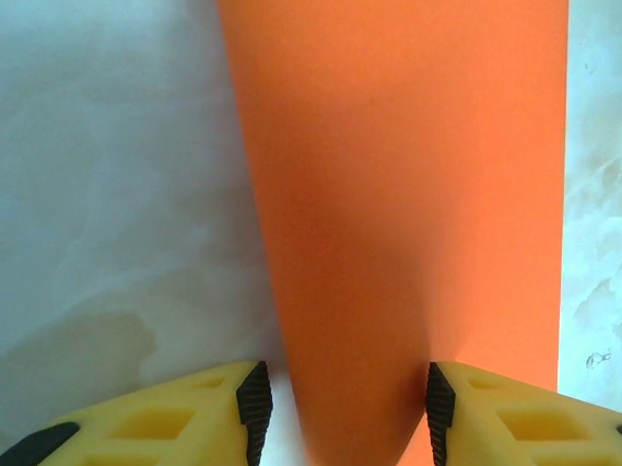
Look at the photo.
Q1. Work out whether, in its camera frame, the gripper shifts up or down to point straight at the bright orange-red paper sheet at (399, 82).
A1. Up.

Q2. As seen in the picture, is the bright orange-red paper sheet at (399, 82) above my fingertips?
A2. Yes.

